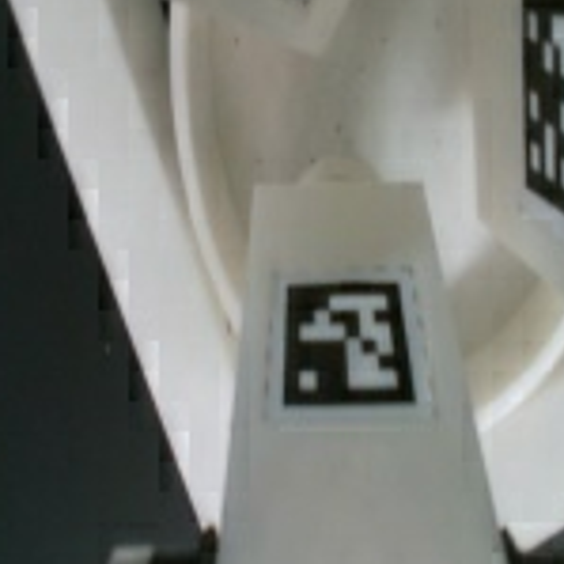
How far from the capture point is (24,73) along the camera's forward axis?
0.565 feet

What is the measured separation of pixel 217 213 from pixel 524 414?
77mm

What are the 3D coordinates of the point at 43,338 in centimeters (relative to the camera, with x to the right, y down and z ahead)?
(-7.2, 1.0, 18.7)

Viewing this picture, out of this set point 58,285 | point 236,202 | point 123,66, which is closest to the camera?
point 123,66

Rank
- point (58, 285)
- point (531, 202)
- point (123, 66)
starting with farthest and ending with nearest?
point (58, 285)
point (123, 66)
point (531, 202)

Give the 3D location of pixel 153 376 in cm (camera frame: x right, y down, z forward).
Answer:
(-3.1, 1.3, 14.9)

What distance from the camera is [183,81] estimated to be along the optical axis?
0.449 feet

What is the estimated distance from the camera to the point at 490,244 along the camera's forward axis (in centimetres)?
14.9

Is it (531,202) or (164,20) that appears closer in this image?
(531,202)

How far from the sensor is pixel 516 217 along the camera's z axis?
109mm

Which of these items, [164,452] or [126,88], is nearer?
[126,88]

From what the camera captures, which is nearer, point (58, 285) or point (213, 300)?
point (213, 300)

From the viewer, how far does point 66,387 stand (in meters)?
0.189

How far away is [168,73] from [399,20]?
5.7cm

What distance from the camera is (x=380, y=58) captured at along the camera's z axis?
0.147 meters

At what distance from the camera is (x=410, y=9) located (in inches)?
5.66

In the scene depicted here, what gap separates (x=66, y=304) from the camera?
0.602ft

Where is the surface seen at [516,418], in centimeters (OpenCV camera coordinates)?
(5.4, 1.8, 13.5)

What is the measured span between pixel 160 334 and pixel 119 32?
0.041 m

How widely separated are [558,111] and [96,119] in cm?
9.9

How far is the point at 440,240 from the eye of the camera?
0.499 feet

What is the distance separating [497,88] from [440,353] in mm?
41

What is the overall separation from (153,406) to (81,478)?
0.095ft
